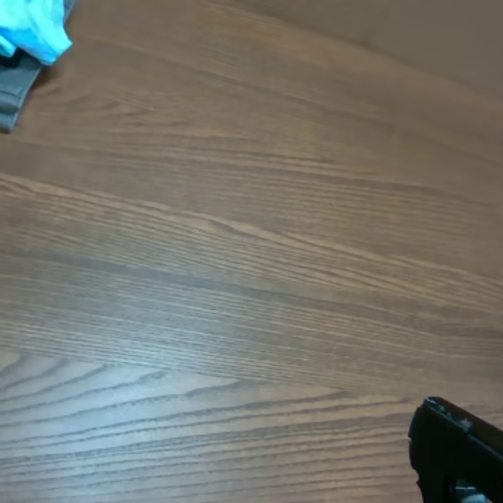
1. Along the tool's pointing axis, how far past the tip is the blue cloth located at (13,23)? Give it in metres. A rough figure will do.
0.38 m
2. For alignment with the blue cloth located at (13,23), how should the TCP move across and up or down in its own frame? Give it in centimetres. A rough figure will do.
left 17 cm / up 8 cm
